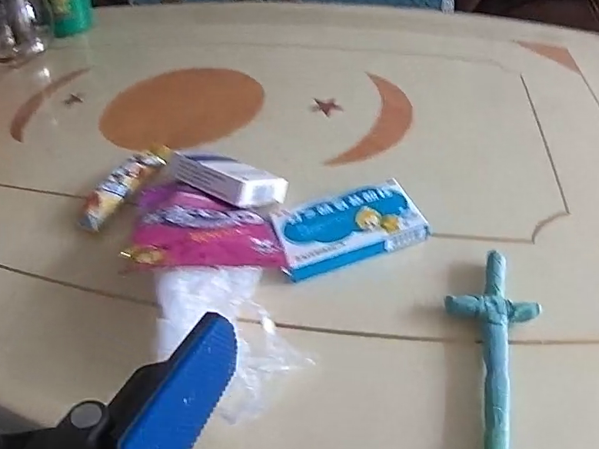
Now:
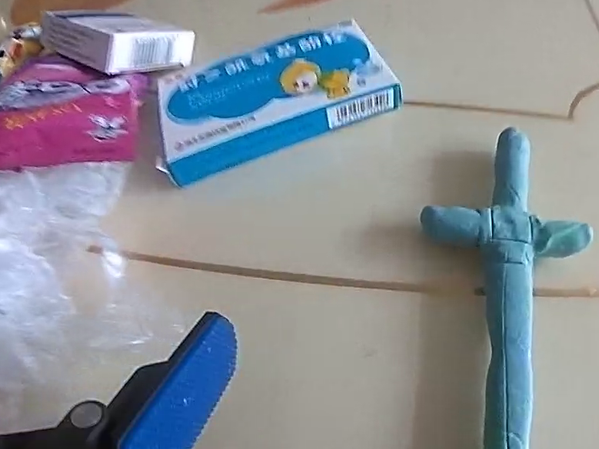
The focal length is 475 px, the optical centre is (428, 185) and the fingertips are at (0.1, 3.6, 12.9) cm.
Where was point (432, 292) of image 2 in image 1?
[450, 342]
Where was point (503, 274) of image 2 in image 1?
[491, 330]
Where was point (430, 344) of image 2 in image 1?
[451, 369]
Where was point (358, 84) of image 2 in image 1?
[404, 225]
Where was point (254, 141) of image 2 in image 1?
[344, 258]
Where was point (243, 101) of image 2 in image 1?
[334, 232]
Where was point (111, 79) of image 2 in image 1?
[243, 211]
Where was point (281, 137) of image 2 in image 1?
[359, 256]
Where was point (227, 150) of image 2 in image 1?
[328, 263]
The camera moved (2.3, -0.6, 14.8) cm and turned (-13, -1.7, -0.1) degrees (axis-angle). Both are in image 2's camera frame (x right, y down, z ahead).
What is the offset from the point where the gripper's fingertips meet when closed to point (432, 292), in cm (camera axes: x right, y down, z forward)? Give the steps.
In image 1: (450, 342)
Lens distortion: too large to triangulate
Depth ≈ 17.6 cm
Right of the camera = (x − centre x) × depth ÷ focal length = (432 − 428) × 17.6 ÷ 475 = 0.1 cm
Down from the camera = (y − centre y) × depth ÷ focal length = (292 − 185) × 17.6 ÷ 475 = 4.0 cm
From the fingertips = (right, down, depth) − fingertips = (0.1, 4.0, 17.6) − (0.1, 3.6, 12.9) = (0.0, 0.4, 4.7) cm
Between the fingers? no
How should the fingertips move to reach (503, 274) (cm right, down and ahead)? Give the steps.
In image 1: (491, 330)
Lens distortion: too large to triangulate
Depth ≈ 16.7 cm
Right of the camera = (x − centre x) × depth ÷ focal length = (503 − 428) × 16.7 ÷ 475 = 2.6 cm
Down from the camera = (y − centre y) × depth ÷ focal length = (274 − 185) × 16.7 ÷ 475 = 3.1 cm
From the fingertips = (right, down, depth) − fingertips = (2.6, 3.1, 16.7) − (0.1, 3.6, 12.9) = (2.5, -0.5, 3.8) cm
Between the fingers? no
